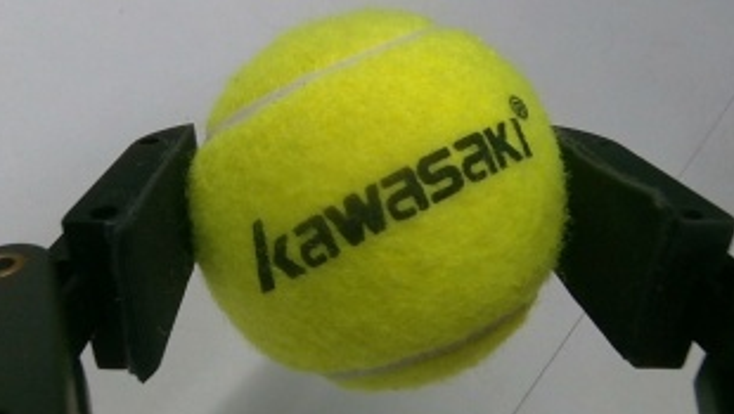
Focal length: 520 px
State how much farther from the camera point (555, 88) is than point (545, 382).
By about 3.5 inches.
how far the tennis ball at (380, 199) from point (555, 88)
Best guess: 9.1 inches.
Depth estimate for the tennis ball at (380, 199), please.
Maybe 3.1 inches.
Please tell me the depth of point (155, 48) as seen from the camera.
I'd say 9.5 inches.
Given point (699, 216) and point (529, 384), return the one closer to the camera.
That would be point (699, 216).
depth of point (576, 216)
Close to 4.0 inches.
